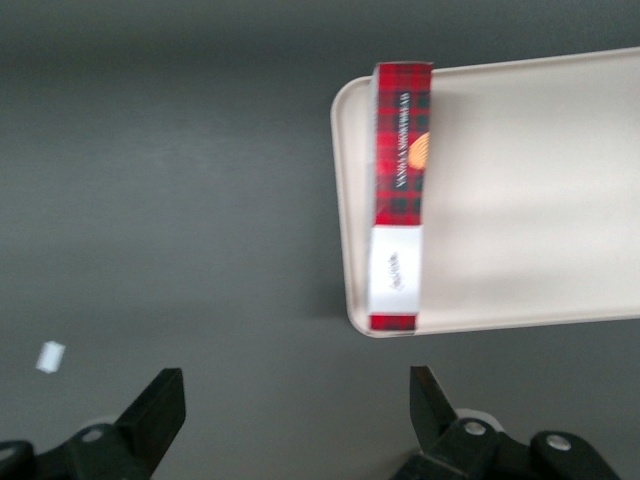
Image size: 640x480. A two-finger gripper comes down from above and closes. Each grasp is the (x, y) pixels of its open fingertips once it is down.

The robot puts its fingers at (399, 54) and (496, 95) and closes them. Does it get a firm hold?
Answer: No

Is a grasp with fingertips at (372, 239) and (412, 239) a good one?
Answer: No

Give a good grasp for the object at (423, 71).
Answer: [[356, 211], [428, 210]]

